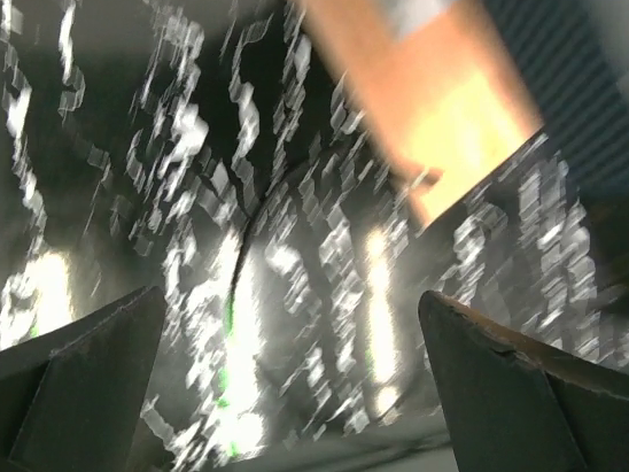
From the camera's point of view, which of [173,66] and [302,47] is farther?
[302,47]

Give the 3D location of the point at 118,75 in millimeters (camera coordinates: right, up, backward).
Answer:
(-157, 129, -353)

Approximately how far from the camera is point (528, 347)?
9.5 centimetres

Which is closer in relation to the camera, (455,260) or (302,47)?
(302,47)

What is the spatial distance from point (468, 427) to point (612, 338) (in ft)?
2.027

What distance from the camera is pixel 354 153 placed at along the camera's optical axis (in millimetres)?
441

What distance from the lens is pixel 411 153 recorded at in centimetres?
45.4

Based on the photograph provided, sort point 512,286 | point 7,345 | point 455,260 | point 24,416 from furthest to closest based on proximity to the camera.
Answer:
point 512,286
point 455,260
point 7,345
point 24,416

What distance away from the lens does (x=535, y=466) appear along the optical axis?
0.079 meters

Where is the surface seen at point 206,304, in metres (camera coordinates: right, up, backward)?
(-0.094, -0.059, -0.382)

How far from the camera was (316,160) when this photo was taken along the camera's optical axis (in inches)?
16.69

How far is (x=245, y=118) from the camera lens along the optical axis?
396 millimetres

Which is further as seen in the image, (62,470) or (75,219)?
(75,219)

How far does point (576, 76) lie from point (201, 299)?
1.036 ft

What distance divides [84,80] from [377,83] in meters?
0.259

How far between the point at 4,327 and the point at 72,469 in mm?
295

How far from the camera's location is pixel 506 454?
90 mm

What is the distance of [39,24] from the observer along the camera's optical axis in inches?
12.99

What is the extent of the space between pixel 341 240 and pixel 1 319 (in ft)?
0.947

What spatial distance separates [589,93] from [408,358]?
37.1 cm

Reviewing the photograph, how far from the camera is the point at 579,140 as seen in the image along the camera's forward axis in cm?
15.2

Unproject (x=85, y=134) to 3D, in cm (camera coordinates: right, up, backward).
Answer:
(-17.9, 7.9, -34.3)

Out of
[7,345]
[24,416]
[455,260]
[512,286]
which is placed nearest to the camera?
[24,416]
